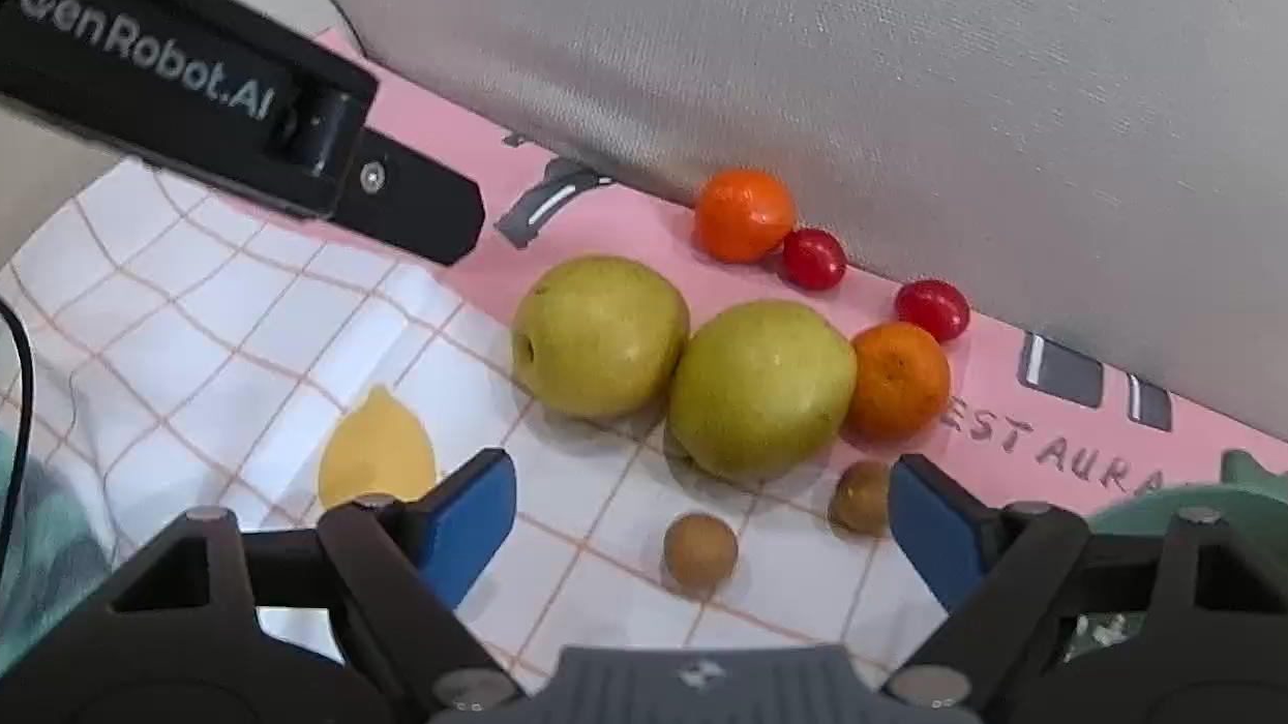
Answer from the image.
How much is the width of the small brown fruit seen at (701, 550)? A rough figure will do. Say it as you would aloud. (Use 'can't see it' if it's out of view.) twenty-six millimetres
